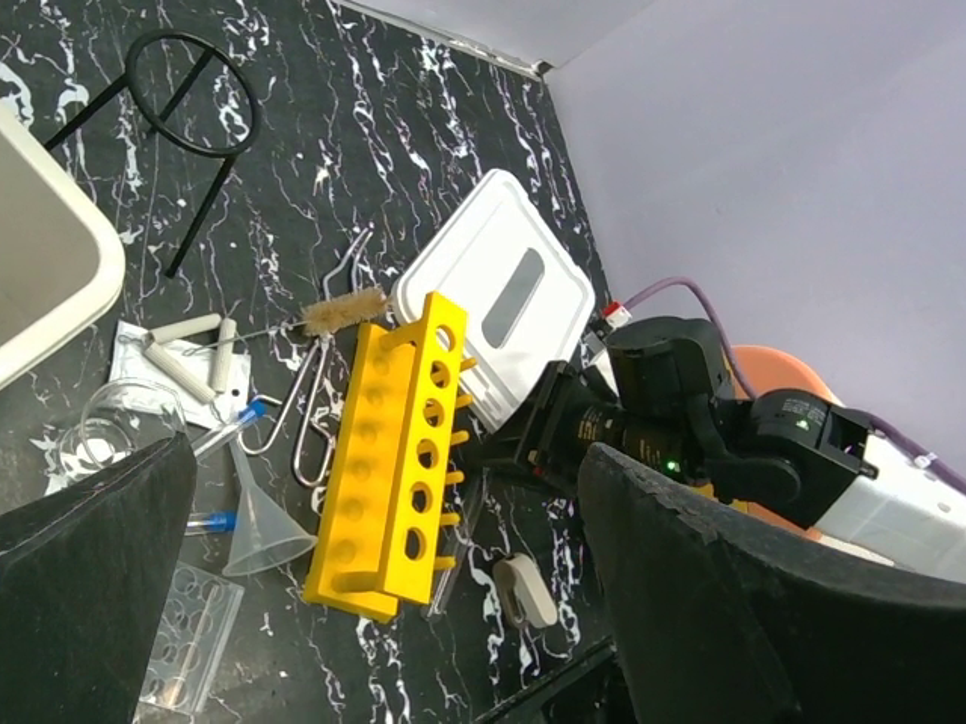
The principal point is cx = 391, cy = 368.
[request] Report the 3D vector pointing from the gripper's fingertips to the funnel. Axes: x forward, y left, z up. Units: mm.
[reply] (267, 73, -93)
